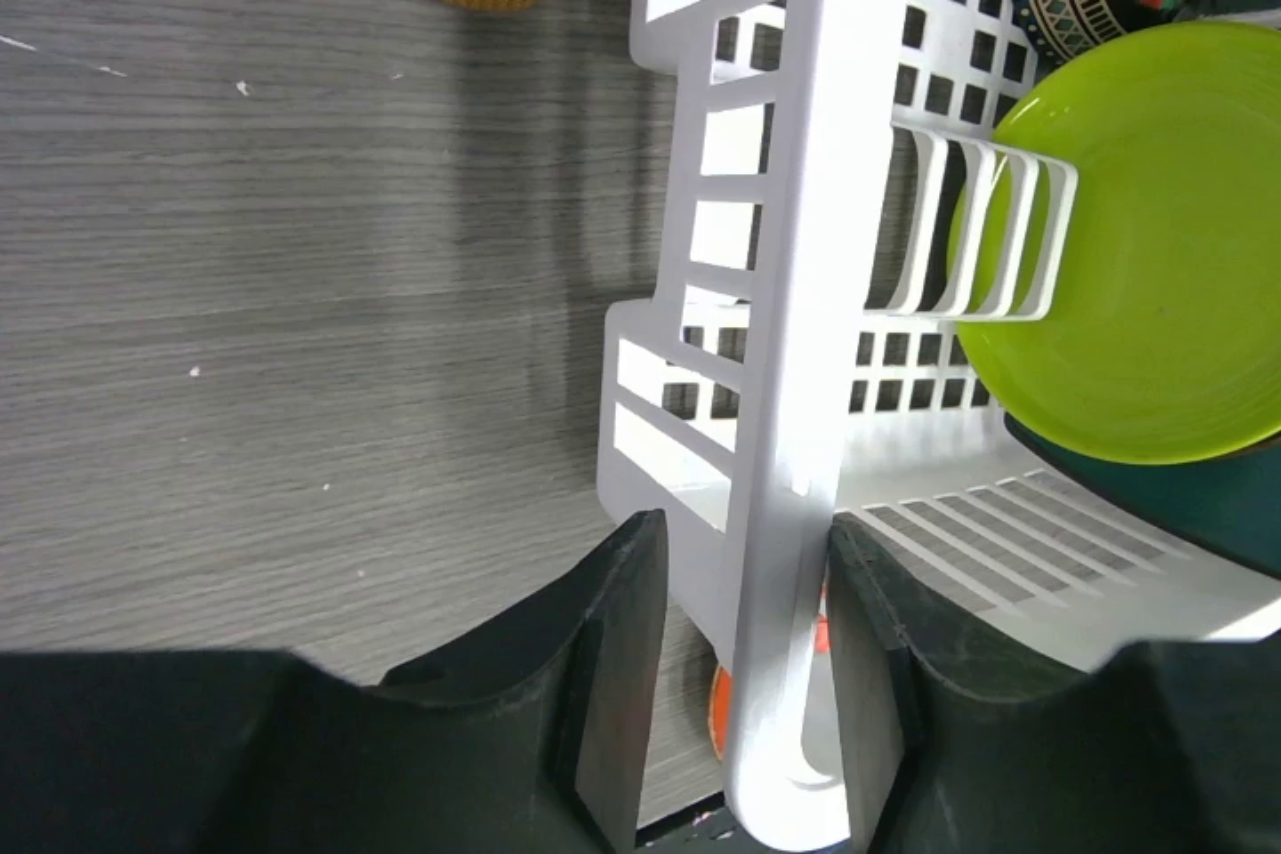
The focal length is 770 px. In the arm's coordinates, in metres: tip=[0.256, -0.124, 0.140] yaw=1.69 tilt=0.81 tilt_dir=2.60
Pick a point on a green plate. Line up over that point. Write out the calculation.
Green plate: at (1239, 253)
Where the gripper would land: (738, 523)
Offset right in the image ≈ 0.211 m
Offset up in the image ≈ 0.048 m
Image right, in the arm's axes = (cos(yaw), sin(yaw)) = (cos(1.69), sin(1.69)) = (-0.119, 0.993)
Image up, in the arm's axes = (-sin(yaw), cos(yaw)) = (-0.993, -0.119)
Move = offset right × image right + offset up × image up = 0.211 × (-0.119, 0.993) + 0.048 × (-0.993, -0.119) = (-0.073, 0.204) m
Goal = tip + move = (0.256, -0.124) + (-0.073, 0.204) = (0.183, 0.080) m
Distance to move = √((-0.073)² + 0.204²) = 0.217 m
Lined up before moving (within 0.02 m)? 0.217 ≥ 0.02, so no
